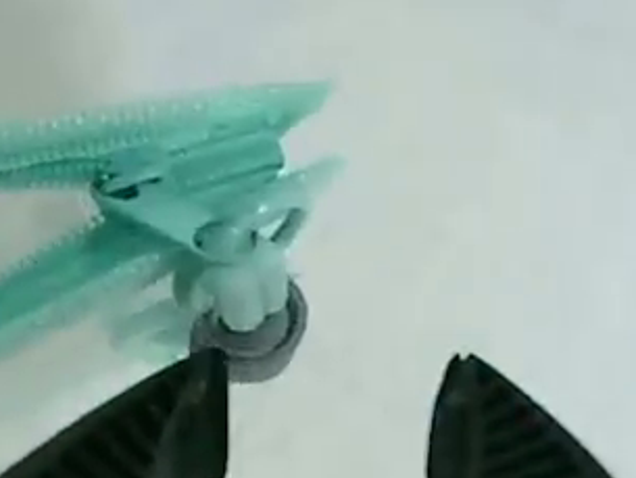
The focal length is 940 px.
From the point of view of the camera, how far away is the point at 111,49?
0.33 m

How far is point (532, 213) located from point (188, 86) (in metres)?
0.14

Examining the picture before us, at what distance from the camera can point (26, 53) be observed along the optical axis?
0.33 m

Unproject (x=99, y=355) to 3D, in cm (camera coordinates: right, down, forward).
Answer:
(-7.5, 4.0, 31.8)

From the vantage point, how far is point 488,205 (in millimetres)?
358

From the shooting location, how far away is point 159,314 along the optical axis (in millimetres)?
325

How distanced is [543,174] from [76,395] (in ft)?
0.63

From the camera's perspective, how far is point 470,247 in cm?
35.4

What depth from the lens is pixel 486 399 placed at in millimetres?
126

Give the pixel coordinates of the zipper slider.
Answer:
[197,197]

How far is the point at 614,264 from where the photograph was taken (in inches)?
14.45

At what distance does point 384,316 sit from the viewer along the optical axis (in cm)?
34.3

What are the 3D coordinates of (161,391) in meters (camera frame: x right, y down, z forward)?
(-0.021, 0.021, 0.126)

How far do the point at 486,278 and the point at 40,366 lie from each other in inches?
6.45

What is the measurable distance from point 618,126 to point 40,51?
0.728ft
